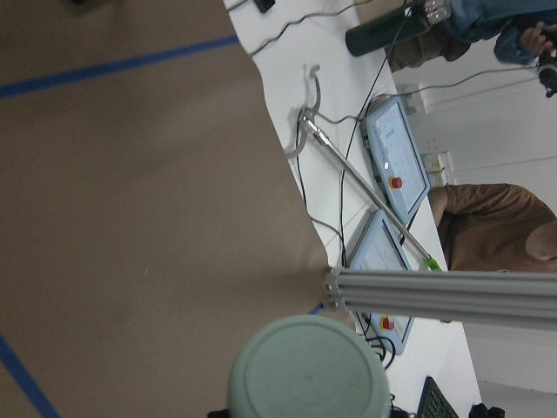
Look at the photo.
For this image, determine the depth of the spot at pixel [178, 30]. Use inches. 18.0 inches, roughly.
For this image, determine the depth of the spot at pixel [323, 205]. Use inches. 32.4 inches, roughly.
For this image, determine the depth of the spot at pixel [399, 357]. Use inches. 39.1 inches, roughly.
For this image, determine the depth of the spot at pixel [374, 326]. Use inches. 34.0 inches, roughly.
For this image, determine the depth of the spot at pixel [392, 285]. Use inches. 21.6 inches, roughly.
